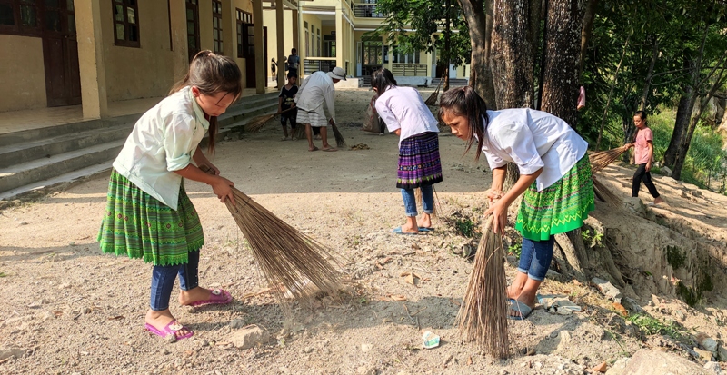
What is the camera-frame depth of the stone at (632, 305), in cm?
380.9
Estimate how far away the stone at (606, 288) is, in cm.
381.9
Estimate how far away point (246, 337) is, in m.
2.498
